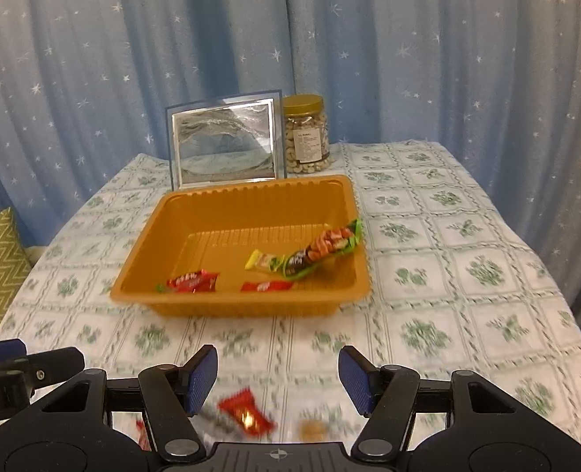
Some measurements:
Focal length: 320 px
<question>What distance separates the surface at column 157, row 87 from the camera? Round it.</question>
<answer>around 28 inches</answer>
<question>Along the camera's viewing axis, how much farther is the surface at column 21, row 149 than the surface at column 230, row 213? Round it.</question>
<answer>around 14 inches</answer>
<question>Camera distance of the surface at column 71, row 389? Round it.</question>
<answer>around 3 inches</answer>
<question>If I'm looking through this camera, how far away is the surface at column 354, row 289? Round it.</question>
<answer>around 11 inches</answer>
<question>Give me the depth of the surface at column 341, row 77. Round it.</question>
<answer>around 29 inches</answer>
